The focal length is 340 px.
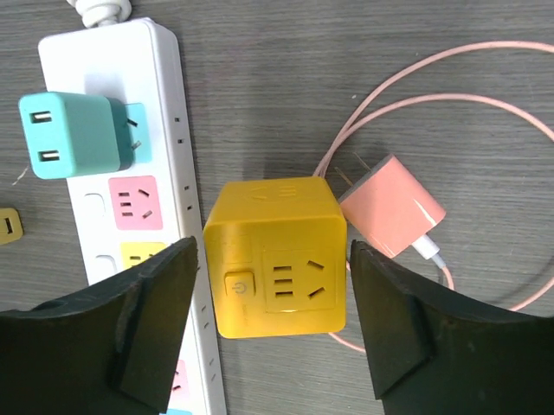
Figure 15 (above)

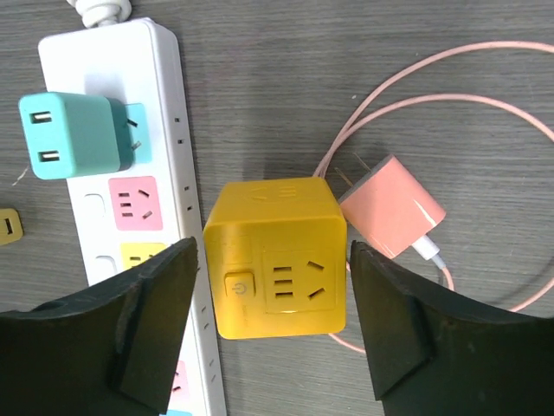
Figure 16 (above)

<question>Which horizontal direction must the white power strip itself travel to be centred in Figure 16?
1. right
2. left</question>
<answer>1</answer>
